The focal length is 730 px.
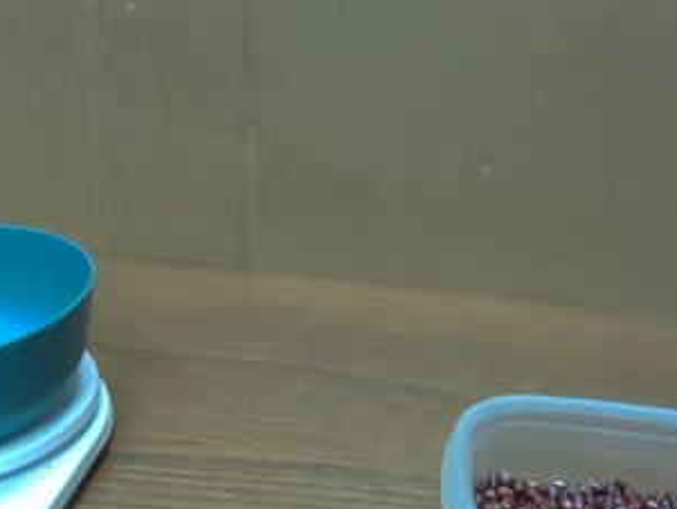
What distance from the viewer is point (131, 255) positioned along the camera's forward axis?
66.1 cm

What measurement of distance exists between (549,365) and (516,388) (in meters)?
0.045

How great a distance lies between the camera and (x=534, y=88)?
21.90 inches

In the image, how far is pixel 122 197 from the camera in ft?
2.107

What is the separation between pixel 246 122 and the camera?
60.0 cm

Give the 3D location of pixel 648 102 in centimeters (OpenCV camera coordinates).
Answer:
(22.3, -10.9, 54.7)

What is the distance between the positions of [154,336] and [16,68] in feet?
0.903

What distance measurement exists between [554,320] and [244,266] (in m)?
0.264

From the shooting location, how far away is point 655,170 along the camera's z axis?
562 millimetres

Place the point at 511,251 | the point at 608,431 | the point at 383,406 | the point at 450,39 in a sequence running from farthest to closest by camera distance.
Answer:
the point at 511,251 → the point at 450,39 → the point at 383,406 → the point at 608,431

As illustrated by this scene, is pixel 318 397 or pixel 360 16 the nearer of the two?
pixel 318 397

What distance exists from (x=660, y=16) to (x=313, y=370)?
0.341 m

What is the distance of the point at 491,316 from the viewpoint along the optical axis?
58.8 cm

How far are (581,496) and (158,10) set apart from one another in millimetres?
466

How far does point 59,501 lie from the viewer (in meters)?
0.336

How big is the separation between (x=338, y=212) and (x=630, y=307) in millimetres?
248

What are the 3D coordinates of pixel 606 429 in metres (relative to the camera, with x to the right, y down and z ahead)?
(0.122, 0.080, 0.338)

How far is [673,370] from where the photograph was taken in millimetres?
523

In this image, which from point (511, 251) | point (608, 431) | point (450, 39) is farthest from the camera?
point (511, 251)

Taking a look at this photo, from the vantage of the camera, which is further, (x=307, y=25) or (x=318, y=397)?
(x=307, y=25)

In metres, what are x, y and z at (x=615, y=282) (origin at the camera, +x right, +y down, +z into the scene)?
(0.219, 0.023, 0.596)

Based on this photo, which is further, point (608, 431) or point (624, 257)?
point (624, 257)

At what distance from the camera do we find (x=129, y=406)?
1.449 feet
